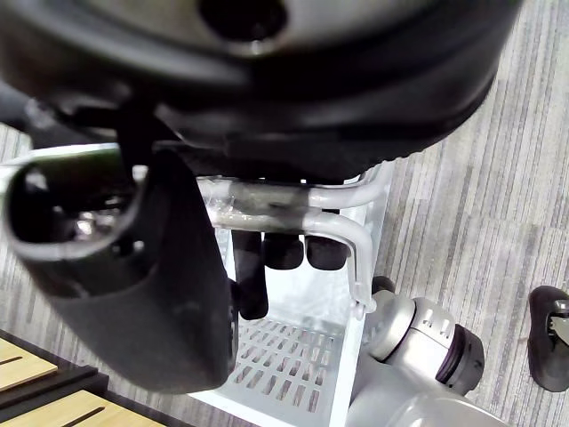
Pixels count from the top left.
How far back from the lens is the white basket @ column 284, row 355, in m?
Estimated at 0.348 meters.
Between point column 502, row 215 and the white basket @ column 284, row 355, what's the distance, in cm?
53.1 centimeters
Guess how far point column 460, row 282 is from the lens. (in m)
Maybe 0.577 meters.
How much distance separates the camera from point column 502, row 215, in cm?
55.8 centimeters or so.
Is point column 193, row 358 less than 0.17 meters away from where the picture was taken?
Yes
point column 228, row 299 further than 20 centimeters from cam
No
